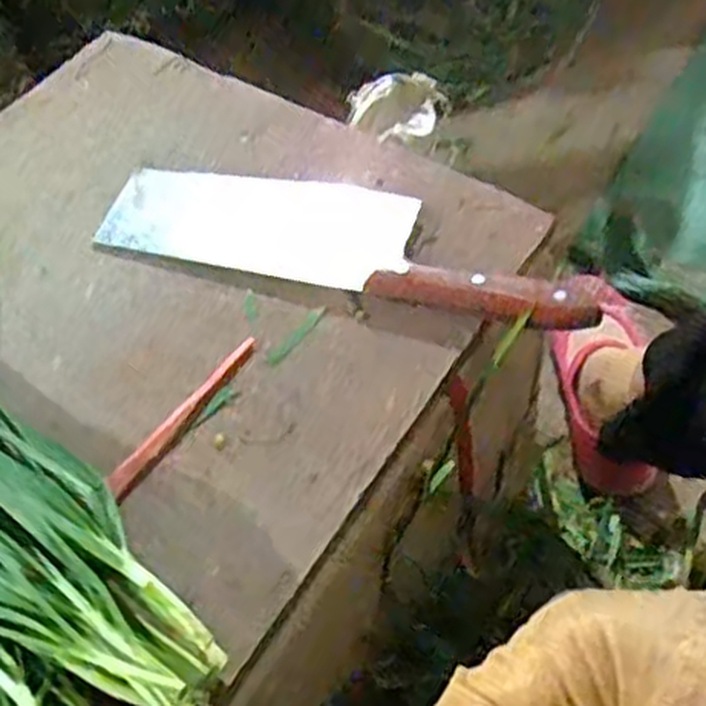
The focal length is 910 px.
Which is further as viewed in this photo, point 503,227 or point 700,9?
point 700,9

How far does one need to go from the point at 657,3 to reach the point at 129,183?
880 millimetres

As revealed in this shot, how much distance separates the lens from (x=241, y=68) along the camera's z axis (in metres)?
1.13

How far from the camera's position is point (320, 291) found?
1.649 ft

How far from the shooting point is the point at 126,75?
2.043 ft

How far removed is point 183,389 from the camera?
1.544 feet

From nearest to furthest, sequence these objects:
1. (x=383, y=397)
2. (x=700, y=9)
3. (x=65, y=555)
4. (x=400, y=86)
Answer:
(x=65, y=555), (x=383, y=397), (x=400, y=86), (x=700, y=9)

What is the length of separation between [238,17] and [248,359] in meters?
0.74

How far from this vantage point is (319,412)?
45.8 cm

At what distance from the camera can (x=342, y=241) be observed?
1.702ft

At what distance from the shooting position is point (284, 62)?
3.678 ft

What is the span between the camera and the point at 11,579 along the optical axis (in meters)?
0.37

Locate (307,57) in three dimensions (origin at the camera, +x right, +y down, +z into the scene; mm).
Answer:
(-56, -361, 1114)

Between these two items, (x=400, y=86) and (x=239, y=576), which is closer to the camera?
(x=239, y=576)

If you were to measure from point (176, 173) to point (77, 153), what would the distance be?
0.241 feet

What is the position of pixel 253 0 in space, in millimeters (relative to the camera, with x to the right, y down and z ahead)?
(-118, -418, 1082)

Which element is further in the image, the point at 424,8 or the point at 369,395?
the point at 424,8

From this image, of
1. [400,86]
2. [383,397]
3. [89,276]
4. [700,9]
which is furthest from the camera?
[700,9]

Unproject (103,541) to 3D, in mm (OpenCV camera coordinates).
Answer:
(-103, 77, 377)

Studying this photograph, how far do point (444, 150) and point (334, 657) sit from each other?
0.74m

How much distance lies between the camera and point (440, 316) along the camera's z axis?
1.591ft

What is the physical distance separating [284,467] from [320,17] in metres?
0.78

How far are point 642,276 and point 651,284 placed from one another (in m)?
0.01
